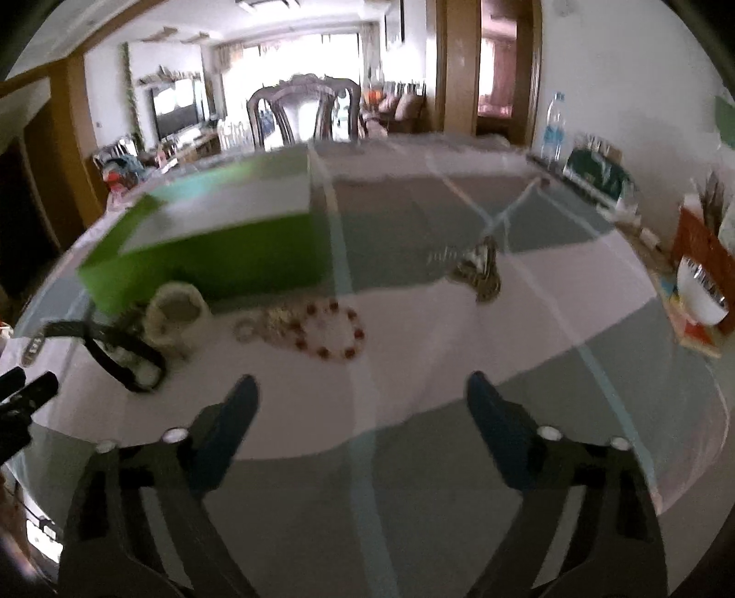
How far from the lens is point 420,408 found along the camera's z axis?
168 millimetres

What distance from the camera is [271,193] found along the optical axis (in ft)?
1.183

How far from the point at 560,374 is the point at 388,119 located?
9.418 ft

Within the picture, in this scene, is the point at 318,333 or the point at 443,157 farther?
the point at 443,157

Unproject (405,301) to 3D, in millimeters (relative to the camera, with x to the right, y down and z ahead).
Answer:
(36, 2, 238)

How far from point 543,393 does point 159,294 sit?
314 mm

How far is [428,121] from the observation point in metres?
2.108

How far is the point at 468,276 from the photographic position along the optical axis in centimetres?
22.1

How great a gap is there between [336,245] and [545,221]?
30.8 cm

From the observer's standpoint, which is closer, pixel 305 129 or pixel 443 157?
pixel 443 157

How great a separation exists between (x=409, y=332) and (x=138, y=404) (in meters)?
0.229

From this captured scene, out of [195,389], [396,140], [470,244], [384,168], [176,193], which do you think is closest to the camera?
[195,389]

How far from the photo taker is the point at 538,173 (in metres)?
0.496

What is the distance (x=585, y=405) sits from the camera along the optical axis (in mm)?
152

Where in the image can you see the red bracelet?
(329, 329)

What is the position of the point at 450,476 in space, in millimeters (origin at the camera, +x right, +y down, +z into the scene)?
(50, 101, 133)

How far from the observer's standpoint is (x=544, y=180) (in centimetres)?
45.2

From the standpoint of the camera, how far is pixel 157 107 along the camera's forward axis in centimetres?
261.8
